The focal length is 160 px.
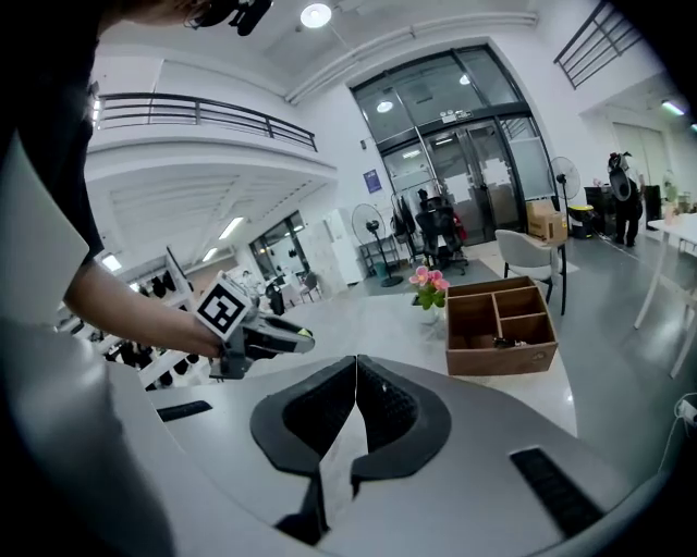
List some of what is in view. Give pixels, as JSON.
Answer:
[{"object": "container", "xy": [501, 313]}]

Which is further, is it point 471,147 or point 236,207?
point 236,207

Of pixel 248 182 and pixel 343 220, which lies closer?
pixel 248 182

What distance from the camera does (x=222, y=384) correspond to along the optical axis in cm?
46.3

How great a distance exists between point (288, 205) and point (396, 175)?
2951 millimetres

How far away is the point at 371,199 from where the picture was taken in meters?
3.331

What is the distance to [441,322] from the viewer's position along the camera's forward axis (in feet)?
1.406

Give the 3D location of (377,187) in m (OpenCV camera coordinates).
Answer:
(0.420, -1.910, 3.195)

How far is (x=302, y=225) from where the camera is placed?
470.6cm

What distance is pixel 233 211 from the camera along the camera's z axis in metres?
3.142

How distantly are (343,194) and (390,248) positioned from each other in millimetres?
1646

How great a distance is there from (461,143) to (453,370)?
4.065 m

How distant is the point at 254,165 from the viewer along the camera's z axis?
1.693 metres

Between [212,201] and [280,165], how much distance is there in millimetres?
1554

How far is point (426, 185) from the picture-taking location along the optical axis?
2934 mm

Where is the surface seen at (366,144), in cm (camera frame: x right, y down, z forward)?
(19.1, -283.3, 290.6)

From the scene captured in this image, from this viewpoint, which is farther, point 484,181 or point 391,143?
point 391,143

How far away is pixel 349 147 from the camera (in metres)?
3.060
